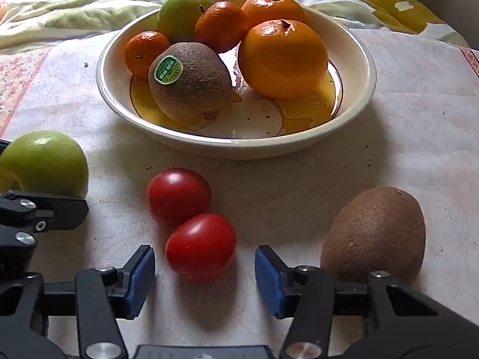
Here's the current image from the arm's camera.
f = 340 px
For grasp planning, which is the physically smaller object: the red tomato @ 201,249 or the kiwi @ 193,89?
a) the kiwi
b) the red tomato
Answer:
b
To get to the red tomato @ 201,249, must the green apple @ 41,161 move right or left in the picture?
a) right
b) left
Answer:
a
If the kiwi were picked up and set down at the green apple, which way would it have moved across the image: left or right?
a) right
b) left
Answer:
b
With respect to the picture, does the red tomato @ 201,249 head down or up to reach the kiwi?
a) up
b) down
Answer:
a
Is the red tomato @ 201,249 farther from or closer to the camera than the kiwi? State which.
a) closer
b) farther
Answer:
a
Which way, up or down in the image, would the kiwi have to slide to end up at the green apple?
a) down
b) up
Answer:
a
